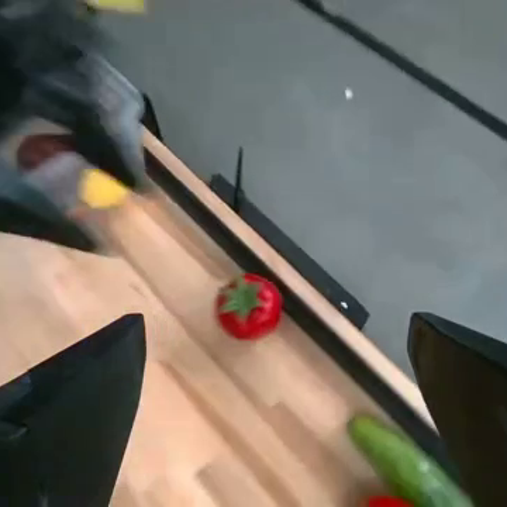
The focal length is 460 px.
> In which lateral direction, left or right, does the cucumber sit relative to the gripper?
[a] left
[b] right
b
> The cucumber is how far from the camera?
[a] 40.3 cm
[b] 23.3 cm
a
> What's the spacing between the jaw tips and the red tomato seen at (248, 302)?
[a] 56.1 cm
[b] 88.2 cm
[c] 35.7 cm
[d] 22.7 cm
c
> Measure how far the cucumber sits above or below the gripper's centerline in the wrist view.
[a] up: 27.7 cm
[b] down: 27.7 cm
b
